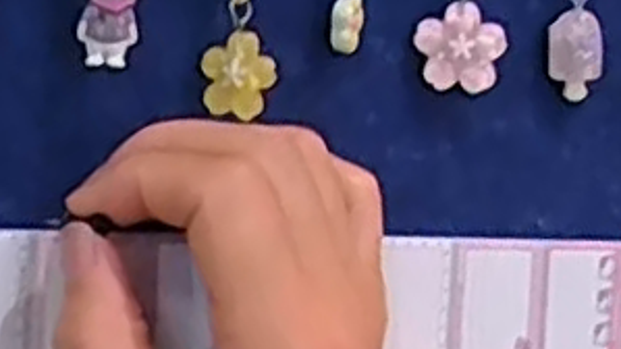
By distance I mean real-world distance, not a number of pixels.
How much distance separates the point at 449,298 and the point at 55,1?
0.151 meters

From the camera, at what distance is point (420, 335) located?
15.00 inches

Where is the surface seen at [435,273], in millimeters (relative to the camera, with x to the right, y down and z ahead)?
(39, 31, 380)

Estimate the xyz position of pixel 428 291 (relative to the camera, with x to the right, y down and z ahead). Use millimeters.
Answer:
(37, 37, 381)

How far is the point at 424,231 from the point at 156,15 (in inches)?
4.27

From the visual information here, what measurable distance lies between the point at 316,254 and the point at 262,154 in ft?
0.094

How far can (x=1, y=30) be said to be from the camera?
331 millimetres

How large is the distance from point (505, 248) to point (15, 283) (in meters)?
0.152

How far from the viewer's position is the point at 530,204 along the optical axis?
39.7cm

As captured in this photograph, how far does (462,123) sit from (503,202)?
0.101ft

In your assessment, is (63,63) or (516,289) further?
(516,289)

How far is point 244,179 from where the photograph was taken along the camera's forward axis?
0.984 ft

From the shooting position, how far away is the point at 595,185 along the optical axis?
40.5cm

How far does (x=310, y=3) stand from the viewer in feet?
1.193

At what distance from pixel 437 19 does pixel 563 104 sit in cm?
5.6

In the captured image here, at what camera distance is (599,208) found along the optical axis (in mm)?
406

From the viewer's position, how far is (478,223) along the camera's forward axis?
1.282ft

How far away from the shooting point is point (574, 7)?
392 mm

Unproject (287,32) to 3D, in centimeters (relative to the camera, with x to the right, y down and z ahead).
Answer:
(-0.7, -4.3, 36.7)
